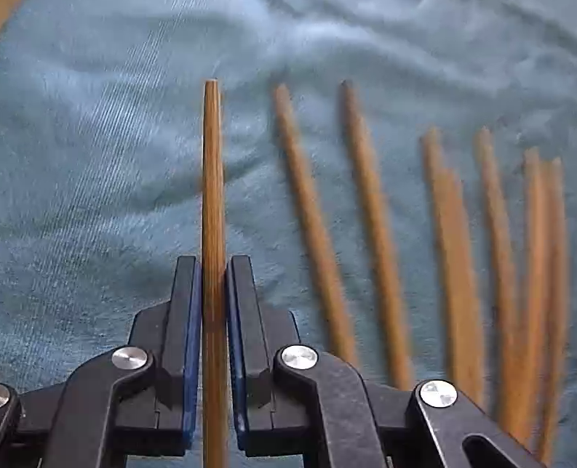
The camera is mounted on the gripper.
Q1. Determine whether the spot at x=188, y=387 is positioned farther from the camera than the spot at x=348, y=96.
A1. nope

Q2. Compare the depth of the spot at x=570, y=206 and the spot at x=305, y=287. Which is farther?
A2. the spot at x=570, y=206

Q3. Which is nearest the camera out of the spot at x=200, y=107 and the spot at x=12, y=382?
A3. the spot at x=12, y=382

